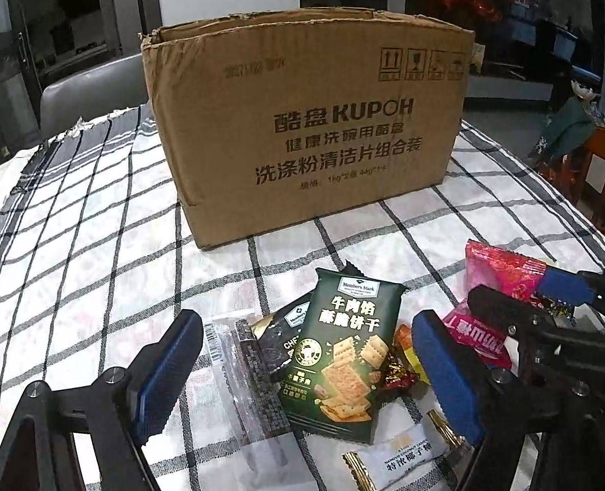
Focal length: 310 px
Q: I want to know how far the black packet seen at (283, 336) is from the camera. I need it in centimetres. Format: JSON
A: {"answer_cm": 16.6}
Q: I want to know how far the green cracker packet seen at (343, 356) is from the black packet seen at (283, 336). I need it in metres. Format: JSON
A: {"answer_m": 0.040}
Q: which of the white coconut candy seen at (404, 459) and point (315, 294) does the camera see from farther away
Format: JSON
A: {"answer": "point (315, 294)"}
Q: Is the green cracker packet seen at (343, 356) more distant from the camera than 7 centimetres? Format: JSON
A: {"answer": true}
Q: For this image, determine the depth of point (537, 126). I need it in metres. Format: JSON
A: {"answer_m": 2.166}
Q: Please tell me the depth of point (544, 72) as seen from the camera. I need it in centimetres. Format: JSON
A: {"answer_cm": 217.1}
